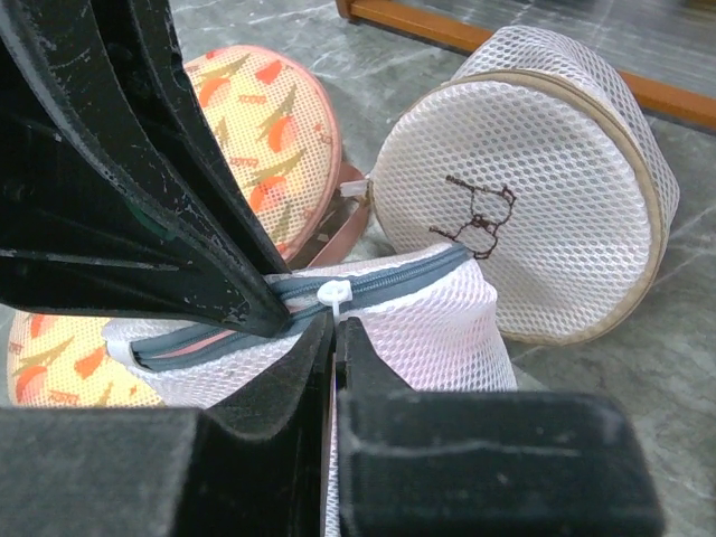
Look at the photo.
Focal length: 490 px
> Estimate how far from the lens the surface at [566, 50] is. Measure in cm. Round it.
Around 25 centimeters.
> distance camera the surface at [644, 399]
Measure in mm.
Around 301 millimeters.
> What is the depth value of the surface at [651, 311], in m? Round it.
Around 0.32 meters.
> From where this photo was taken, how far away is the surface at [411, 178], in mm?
Around 274 millimeters.
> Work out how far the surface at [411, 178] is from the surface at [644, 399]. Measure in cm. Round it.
Around 20 centimeters.
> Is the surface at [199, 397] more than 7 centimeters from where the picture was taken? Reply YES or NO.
YES.
